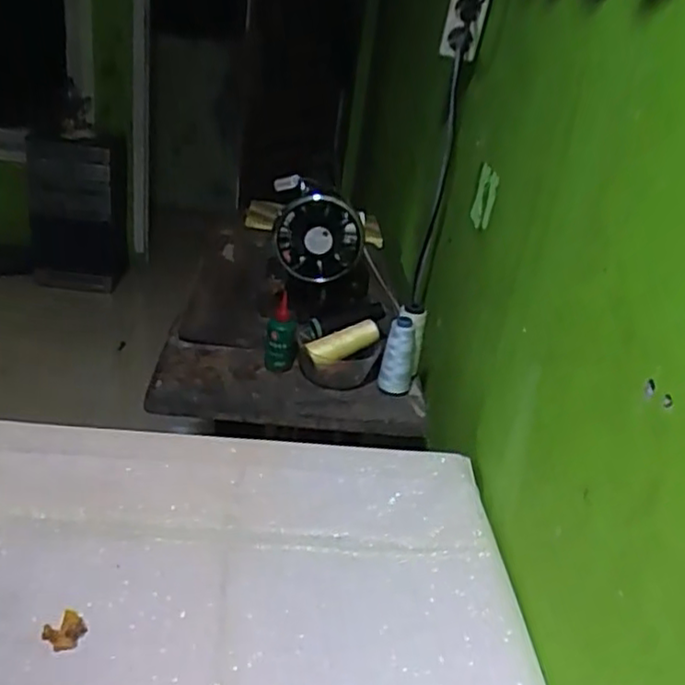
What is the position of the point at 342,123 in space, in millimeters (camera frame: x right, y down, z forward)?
(-1, -638, 1995)

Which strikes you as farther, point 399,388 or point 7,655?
point 399,388

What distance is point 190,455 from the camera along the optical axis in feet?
2.587

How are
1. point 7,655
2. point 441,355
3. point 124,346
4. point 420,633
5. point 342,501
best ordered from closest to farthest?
point 7,655 → point 420,633 → point 342,501 → point 441,355 → point 124,346

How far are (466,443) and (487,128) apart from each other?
0.422 meters

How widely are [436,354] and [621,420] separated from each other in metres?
0.583

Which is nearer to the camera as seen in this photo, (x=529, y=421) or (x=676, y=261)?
(x=676, y=261)

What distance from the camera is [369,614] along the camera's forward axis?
63.5 cm

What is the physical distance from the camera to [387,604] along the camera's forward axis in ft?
2.121

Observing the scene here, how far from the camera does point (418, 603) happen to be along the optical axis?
649mm

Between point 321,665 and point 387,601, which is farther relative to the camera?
point 387,601

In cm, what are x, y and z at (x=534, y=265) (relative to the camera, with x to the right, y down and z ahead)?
(19.9, -8.0, 70.9)

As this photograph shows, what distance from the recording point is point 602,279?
1.832 feet

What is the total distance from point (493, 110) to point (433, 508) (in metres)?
0.521

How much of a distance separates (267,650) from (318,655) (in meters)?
0.044

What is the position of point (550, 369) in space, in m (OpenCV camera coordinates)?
(0.195, 0.025, 0.641)

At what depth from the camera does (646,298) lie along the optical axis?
0.485 meters

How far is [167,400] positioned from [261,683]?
44.5 cm

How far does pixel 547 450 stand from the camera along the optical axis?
0.643m

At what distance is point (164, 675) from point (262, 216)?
1.015m

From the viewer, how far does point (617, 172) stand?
21.16 inches

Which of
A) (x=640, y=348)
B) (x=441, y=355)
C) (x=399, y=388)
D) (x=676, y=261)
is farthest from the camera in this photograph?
(x=441, y=355)

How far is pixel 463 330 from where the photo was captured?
1.009 metres
